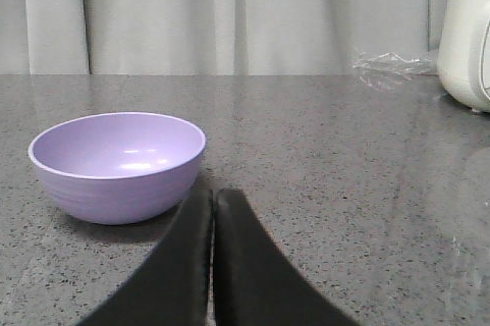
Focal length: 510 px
Question: The small lavender plastic bowl within 100 mm of the fingers' ends? True or false?
Answer: False.

